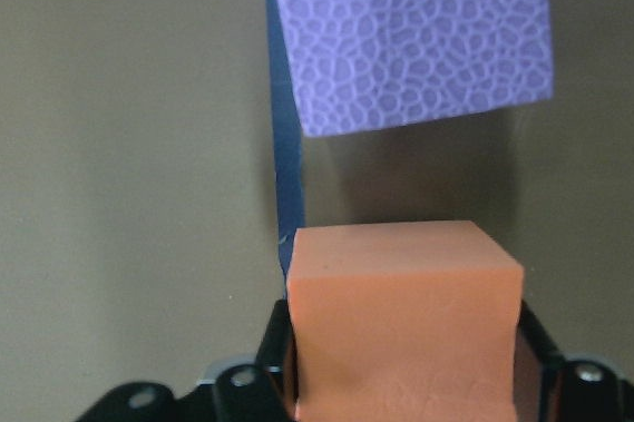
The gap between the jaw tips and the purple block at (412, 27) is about 88 millimetres.
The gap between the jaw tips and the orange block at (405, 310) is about 27 millimetres.
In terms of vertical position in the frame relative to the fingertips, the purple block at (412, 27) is further up.
